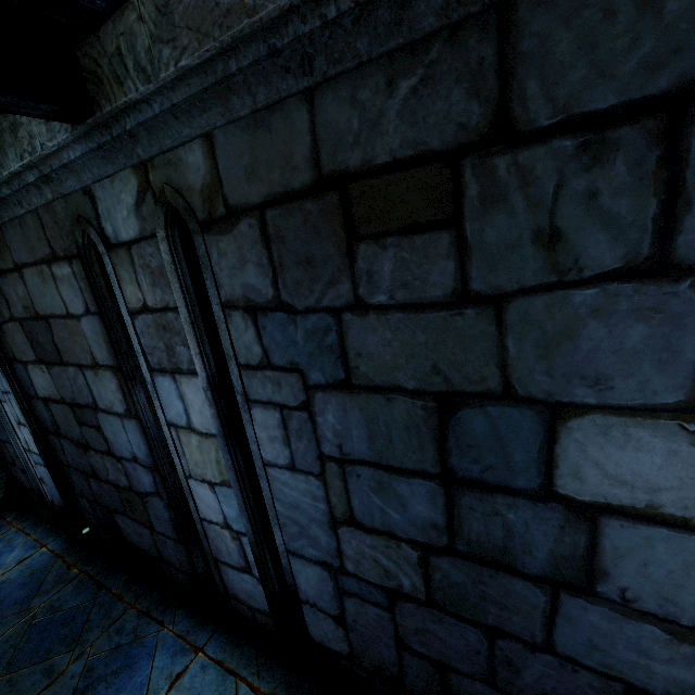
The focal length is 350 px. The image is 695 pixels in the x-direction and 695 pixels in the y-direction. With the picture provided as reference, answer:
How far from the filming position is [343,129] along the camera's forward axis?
53.3 inches

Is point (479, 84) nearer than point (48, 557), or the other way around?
point (479, 84)

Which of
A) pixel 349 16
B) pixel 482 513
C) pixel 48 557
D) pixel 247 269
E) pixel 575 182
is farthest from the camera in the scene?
pixel 48 557

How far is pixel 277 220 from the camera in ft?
5.37

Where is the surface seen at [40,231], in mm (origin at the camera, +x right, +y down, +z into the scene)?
(-2392, -902, 2709)

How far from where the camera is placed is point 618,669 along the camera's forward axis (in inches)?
61.3

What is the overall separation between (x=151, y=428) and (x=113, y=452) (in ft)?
2.97

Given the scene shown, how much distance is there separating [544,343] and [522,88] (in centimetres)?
82

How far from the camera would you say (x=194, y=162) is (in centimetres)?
176

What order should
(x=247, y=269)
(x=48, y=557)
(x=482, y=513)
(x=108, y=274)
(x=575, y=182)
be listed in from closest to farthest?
1. (x=575, y=182)
2. (x=482, y=513)
3. (x=247, y=269)
4. (x=108, y=274)
5. (x=48, y=557)

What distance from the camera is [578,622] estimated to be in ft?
5.18

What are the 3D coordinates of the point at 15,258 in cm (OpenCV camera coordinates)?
(-291, -78, 304)

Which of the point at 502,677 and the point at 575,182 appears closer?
the point at 575,182

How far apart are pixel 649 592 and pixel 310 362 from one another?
1.72 m

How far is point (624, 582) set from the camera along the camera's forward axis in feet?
4.65

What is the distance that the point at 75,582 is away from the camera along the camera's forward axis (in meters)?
4.09

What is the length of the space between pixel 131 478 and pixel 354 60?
3.86 meters

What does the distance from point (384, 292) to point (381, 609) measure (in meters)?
2.06

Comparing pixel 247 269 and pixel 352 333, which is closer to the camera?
pixel 352 333

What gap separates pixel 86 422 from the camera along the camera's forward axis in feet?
11.5

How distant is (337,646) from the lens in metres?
2.63

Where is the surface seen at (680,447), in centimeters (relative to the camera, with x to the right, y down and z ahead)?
(113, 34, 117)

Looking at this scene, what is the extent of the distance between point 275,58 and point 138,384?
8.18 feet
